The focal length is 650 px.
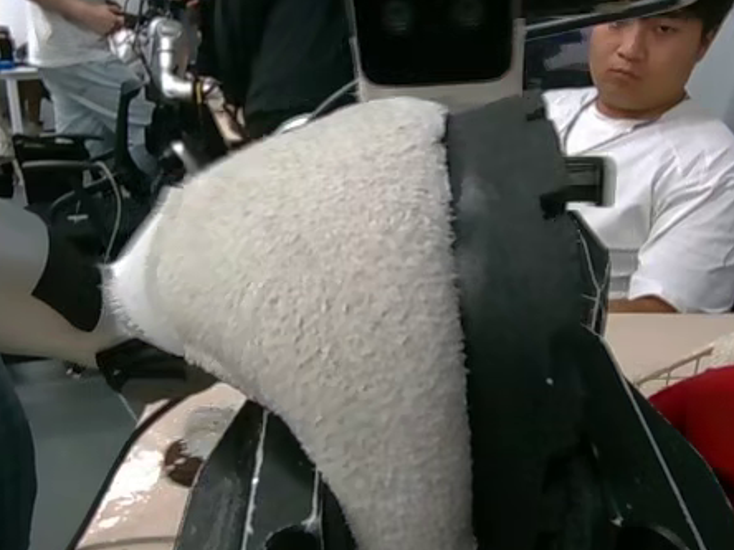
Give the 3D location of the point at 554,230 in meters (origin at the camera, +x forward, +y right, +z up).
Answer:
(0.061, 0.018, 0.004)

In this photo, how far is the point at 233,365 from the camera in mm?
63

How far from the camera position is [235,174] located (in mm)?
70

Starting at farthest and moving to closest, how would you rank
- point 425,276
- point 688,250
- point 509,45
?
point 688,250 → point 509,45 → point 425,276

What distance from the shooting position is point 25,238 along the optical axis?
295mm

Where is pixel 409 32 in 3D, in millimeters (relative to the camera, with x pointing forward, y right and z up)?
(172, 11, 65)

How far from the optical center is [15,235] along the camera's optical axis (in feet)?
0.96

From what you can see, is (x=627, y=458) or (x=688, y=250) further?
(x=688, y=250)

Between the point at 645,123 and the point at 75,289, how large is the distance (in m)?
0.86

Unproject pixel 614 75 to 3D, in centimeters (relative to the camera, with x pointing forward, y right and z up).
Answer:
(92.8, 35.5, 28.8)

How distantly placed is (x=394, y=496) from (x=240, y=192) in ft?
0.11

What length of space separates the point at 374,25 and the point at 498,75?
0.04 meters

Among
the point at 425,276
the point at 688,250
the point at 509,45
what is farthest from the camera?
the point at 688,250

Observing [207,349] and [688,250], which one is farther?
[688,250]

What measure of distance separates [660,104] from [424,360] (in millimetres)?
1004

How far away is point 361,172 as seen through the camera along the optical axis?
62mm

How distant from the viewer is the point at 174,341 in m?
0.07

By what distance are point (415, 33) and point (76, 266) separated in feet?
0.71

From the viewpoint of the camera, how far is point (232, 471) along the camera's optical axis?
2.52 inches

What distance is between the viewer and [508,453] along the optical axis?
0.195ft

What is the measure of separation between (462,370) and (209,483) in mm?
27

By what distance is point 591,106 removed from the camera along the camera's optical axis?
39.93 inches

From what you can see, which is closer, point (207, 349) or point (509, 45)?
point (207, 349)
